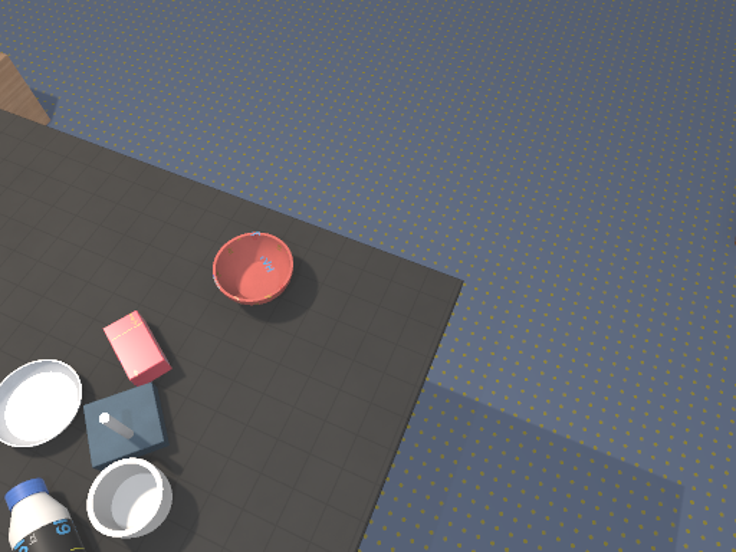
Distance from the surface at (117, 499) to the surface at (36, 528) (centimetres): 6.5
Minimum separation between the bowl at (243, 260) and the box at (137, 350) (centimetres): 7.9
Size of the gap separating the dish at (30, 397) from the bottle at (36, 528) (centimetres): 3.4
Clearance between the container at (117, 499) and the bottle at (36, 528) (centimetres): 1.8
